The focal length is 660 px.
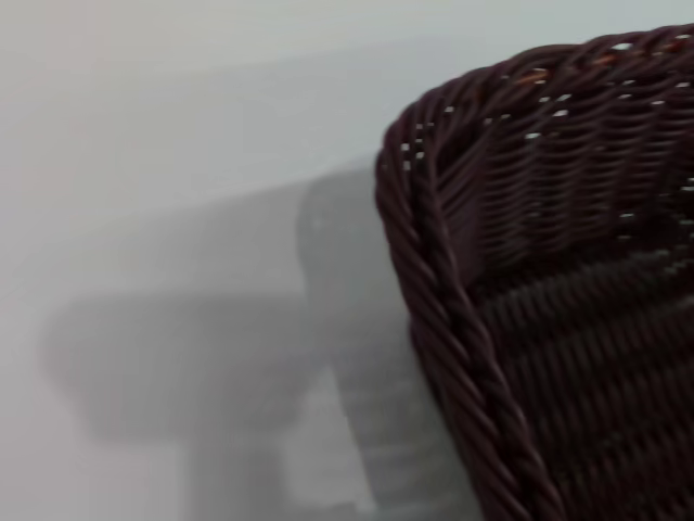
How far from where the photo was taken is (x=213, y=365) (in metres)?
0.29

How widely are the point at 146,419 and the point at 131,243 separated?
0.08 meters

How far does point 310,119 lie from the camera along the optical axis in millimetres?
346

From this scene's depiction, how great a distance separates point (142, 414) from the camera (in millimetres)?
281

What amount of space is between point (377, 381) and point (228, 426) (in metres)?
0.07

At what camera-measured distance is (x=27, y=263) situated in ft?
0.98

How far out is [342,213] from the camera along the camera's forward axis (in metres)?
0.33

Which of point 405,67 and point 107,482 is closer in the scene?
point 107,482

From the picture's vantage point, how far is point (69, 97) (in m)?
0.33

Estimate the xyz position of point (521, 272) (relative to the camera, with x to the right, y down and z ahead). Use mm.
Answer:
(87, 5, 318)

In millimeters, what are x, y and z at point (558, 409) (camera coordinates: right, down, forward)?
(96, 64, 292)

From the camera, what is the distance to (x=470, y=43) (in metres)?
0.38

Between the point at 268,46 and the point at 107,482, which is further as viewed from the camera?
the point at 268,46

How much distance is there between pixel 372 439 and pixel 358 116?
16.7 centimetres

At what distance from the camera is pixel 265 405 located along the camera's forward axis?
289mm

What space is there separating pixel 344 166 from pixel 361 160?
1.0cm
